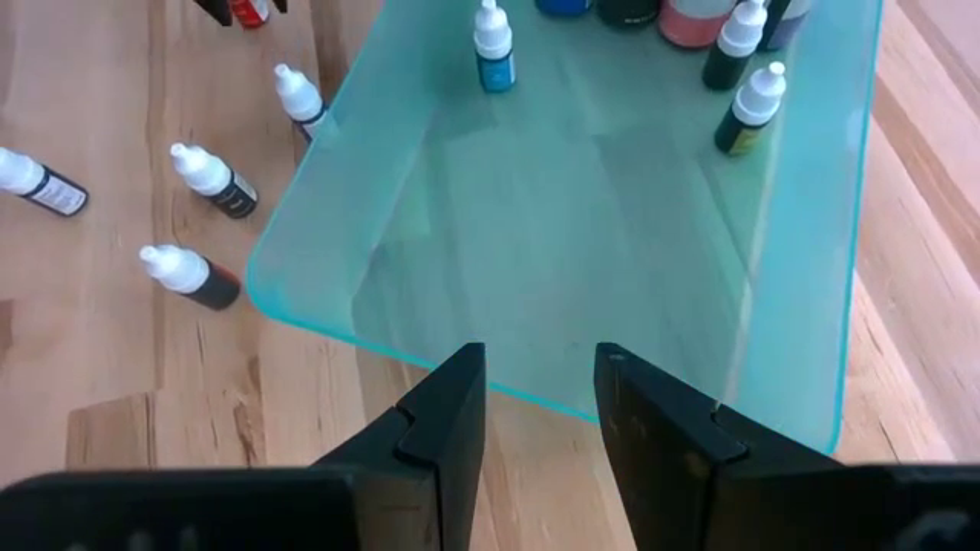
### Which way should the white-capped bottle seen at (303, 106) slide to get farther from the centre of the photo, left or right?
(A) left (B) right
A

### From the camera, which is not to the right of the other, the white cap seen at (492, 35) or the small bottle seen at (212, 178)?
(A) the white cap (B) the small bottle
B

### Which word wrongly describes where the white cap seen at (492, 35) is relative to the white-capped bottle seen at (303, 106), left or right?
(A) left (B) right
A

### If the image centre were the origin and the x-axis pointed left, would the small bottle seen at (212, 178)'s x value be negative or positive?
(A) positive (B) negative
A

